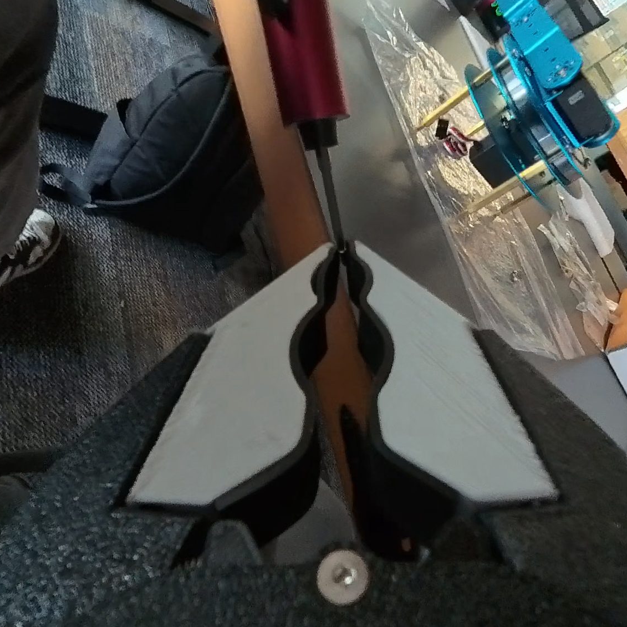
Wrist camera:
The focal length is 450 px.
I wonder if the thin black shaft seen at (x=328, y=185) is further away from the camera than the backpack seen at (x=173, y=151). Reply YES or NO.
NO
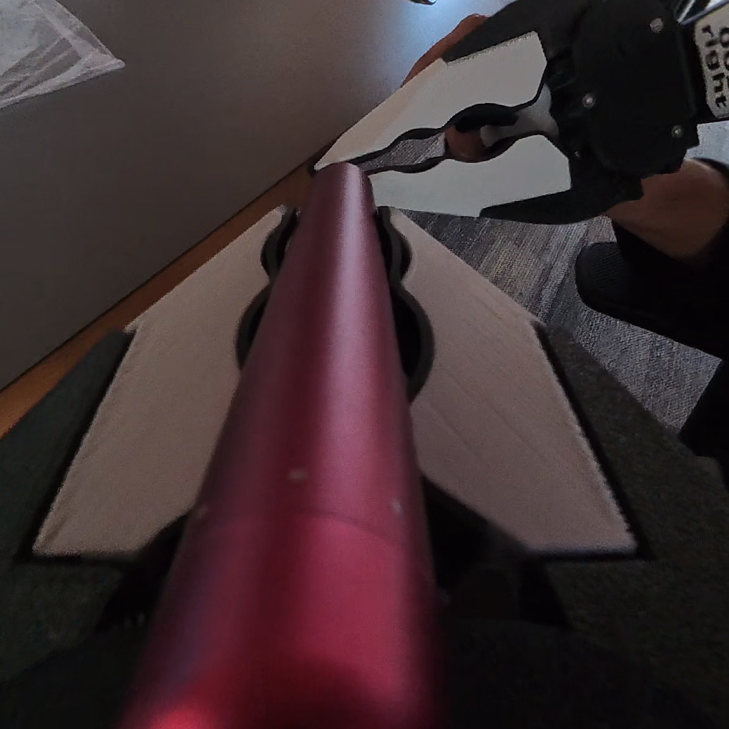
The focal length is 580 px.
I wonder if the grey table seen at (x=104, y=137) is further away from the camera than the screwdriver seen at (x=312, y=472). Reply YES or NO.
YES
